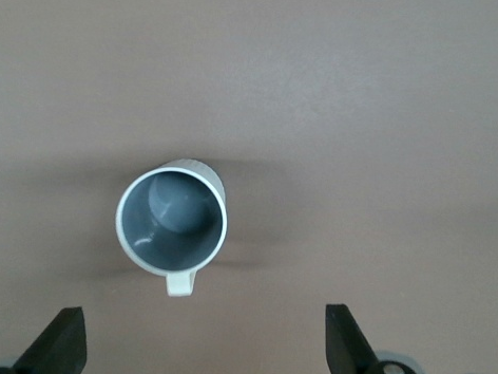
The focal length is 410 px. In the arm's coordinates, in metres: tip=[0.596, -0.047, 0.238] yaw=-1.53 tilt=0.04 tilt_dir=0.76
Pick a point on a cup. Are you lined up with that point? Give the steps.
Cup: pixel (172, 216)
Going straight down, the gripper lands at: (221, 227)
Error right in the image ~ -0.052 m
Error up in the image ~ -0.011 m, after correcting for the viewing angle (in raw pixels, the point is above the landing spot)
Image right, in the arm's axes = (cos(yaw), sin(yaw)) = (cos(-1.53), sin(-1.53)) = (0.041, -0.999)
Image up, in the arm's axes = (-sin(yaw), cos(yaw)) = (0.999, 0.041)
Move = error right * image right + error up * image up = -0.052 * (0.041, -0.999) + (-0.011) * (0.999, 0.041) = (-0.013, 0.051) m
New position = tip + move = (0.596, -0.047) + (-0.013, 0.051) = (0.583, 0.004) m
Length of the move = sqrt((-0.013)**2 + 0.051**2) = 0.053 m
Lined up (within 0.02 m)? 0.053 >= 0.02, so no
